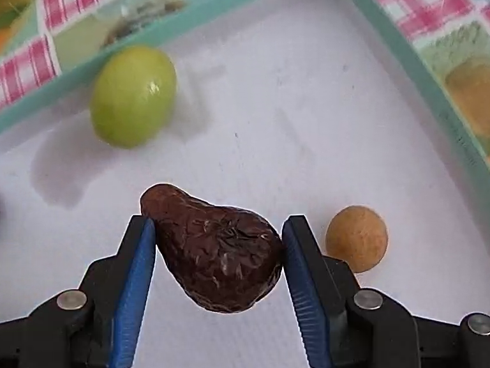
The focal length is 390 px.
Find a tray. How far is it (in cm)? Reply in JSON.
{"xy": [310, 109], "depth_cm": 18.8}
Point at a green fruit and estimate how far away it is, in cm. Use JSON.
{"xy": [136, 86], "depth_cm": 17.6}
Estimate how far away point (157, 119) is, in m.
0.184
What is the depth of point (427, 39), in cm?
18.8
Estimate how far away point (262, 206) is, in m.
0.176
